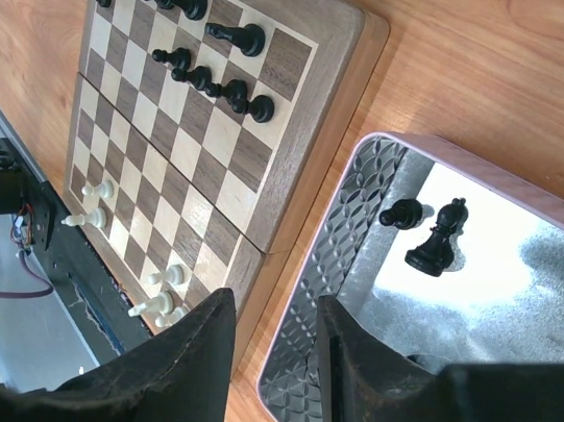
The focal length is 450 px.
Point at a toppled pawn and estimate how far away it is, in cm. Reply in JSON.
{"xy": [158, 304], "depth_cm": 35.4}
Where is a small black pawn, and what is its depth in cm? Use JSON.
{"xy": [177, 57], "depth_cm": 29.7}
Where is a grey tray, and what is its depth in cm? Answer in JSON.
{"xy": [558, 291], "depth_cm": 18.9}
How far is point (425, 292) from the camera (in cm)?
23.1
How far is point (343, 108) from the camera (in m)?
0.239
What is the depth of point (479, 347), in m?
0.216
